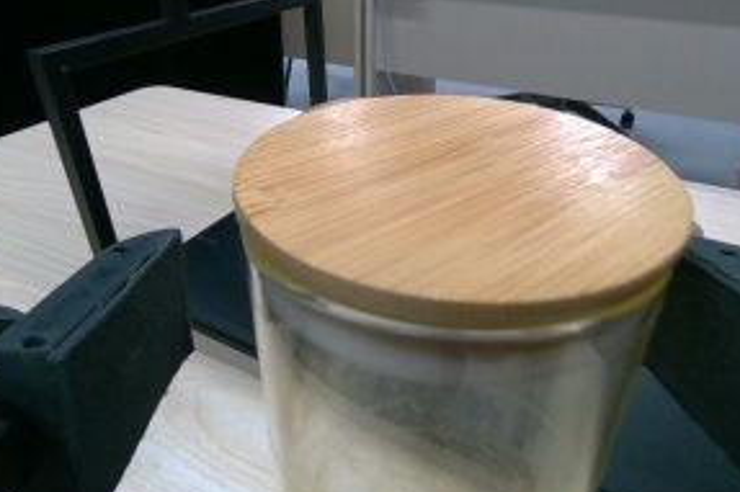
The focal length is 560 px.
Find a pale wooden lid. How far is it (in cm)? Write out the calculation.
Pixel: (452, 212)
Edge pixels: (238, 211), (689, 211)
Span in pixels = 689 - 238 = 451 px
True span ~ 6.1 cm
Depth = focal length * true span / span in pixels = 560 * 6.1 / 451 = 7.6 cm
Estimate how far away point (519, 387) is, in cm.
6.8
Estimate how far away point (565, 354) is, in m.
0.067
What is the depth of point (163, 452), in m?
0.225
